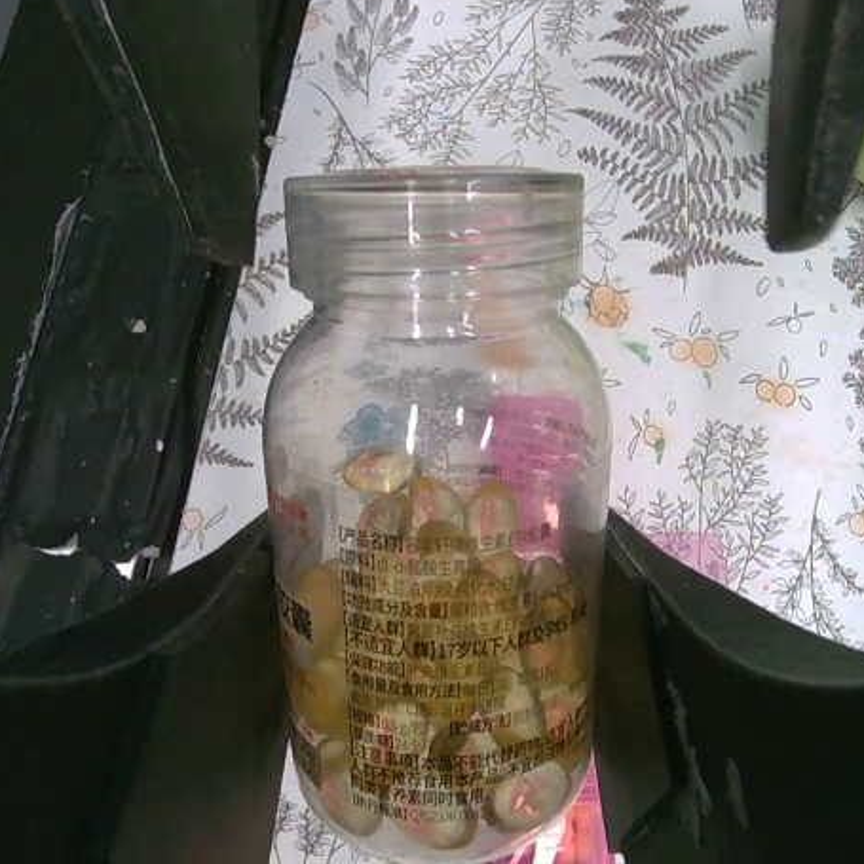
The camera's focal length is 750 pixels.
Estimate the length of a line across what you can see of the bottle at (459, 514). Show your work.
Real span ~ 4.9 cm
Endpoints: (270, 514), (604, 514)
Span in the image = 604 - 270 = 334 px
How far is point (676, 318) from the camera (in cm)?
31.2
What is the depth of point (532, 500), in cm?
9.9
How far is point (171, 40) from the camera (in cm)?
8.9
